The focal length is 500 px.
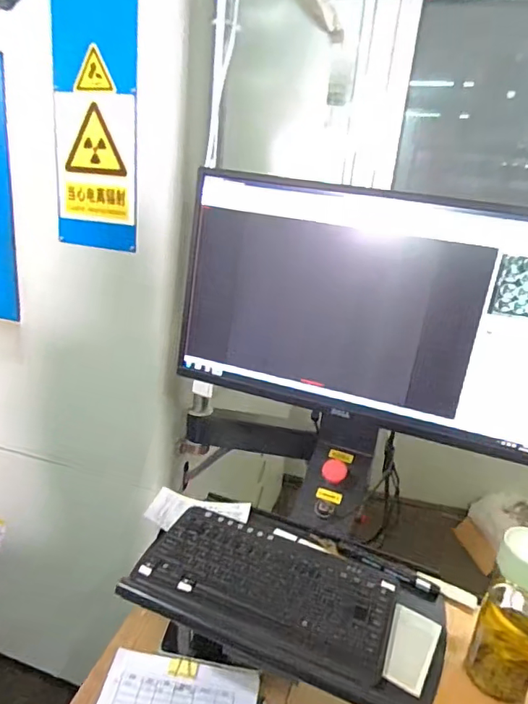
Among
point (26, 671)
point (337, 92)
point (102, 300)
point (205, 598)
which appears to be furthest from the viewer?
point (337, 92)

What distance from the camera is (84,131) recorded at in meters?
0.819

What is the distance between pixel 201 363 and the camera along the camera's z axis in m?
0.799

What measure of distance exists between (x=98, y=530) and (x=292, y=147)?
1.362 metres

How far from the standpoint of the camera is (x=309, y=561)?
0.671m

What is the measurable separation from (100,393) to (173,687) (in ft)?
2.633

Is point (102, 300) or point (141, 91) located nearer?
point (141, 91)

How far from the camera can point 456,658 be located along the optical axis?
59.2 cm

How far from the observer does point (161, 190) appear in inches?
32.15

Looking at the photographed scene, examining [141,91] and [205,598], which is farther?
[141,91]

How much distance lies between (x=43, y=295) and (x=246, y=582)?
0.736 meters

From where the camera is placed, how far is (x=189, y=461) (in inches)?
40.43

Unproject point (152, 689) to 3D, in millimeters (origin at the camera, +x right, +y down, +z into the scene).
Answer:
(-154, 466, 684)

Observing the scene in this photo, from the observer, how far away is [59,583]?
4.557 ft

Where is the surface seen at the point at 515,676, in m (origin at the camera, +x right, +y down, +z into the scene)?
(0.269, 0.348, 0.531)

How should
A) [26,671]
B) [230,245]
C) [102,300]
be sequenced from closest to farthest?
[230,245] → [102,300] → [26,671]

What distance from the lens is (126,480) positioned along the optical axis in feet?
4.787

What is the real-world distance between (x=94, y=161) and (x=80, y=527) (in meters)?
1.018

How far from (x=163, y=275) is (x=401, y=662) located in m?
0.669

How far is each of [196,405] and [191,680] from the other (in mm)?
444

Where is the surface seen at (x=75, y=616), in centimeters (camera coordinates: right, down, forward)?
(-53.4, 75.0, 140.6)

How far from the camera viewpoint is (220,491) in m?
1.584

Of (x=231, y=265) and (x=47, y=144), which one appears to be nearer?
(x=231, y=265)
